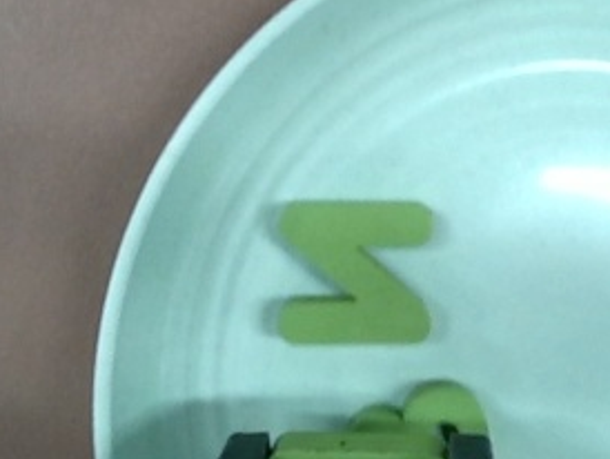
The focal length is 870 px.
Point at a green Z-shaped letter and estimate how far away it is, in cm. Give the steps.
Position in the image: (355, 272)
Edges: (353, 201), (353, 344)
Apparent size = 344 - 201 = 143 px
Real size ~ 3.0 cm
Distance from the camera = focal length * real size / apparent size = 870 * 3.0 / 143 = 18.3 cm
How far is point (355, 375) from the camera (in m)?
0.185
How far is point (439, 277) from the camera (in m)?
0.188
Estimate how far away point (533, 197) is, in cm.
19.0
